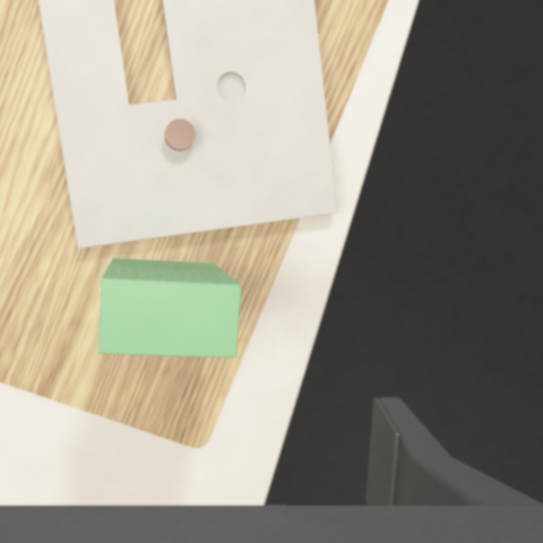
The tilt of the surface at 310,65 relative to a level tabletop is 0 degrees.
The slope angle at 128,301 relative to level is 0 degrees.
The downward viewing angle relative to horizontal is 77 degrees.
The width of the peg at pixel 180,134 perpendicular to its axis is 2.3 centimeters.
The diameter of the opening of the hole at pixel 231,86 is 2.2 centimeters.
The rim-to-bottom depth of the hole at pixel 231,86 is 0.4 centimeters.
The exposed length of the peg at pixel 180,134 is 1.1 centimeters.
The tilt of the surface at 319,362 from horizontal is 0 degrees.
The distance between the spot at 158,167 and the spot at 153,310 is 15.7 centimeters.
